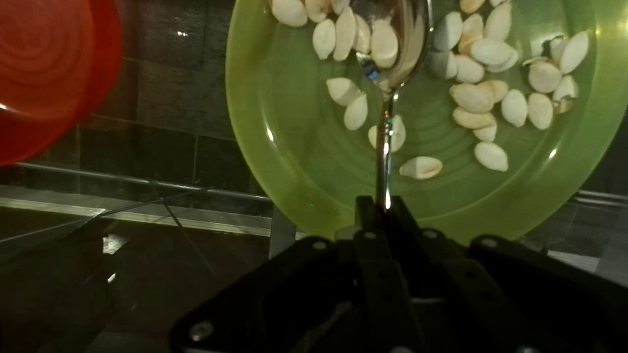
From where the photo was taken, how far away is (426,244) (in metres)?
0.123

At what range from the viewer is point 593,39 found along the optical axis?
0.173 meters

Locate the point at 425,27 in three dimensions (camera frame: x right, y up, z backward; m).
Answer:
(0.045, 0.063, -0.149)

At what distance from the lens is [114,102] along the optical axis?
929mm

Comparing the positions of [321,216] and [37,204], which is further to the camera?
[37,204]

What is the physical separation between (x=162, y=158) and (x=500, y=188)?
0.928 m

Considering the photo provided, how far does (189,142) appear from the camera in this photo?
95.8cm

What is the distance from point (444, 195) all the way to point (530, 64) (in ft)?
0.257

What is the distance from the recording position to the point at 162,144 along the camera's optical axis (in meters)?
0.959

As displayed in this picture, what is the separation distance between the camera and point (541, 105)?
0.603 feet

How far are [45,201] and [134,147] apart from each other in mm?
281

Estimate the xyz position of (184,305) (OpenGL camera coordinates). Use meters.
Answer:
(-0.241, -0.229, -0.655)

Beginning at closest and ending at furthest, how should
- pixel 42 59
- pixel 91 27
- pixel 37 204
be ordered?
pixel 91 27, pixel 42 59, pixel 37 204

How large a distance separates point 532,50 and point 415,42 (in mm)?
70

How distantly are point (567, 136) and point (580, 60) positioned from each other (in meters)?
0.037

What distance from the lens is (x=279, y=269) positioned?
0.108 metres

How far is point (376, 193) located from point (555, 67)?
0.362 ft

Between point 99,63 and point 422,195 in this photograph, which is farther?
point 422,195

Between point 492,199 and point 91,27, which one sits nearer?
point 91,27

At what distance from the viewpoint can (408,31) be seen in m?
0.153

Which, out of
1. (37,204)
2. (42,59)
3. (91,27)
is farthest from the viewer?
(37,204)

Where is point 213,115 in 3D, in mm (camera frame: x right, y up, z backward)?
(-268, 167, -937)

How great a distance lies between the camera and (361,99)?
0.181m
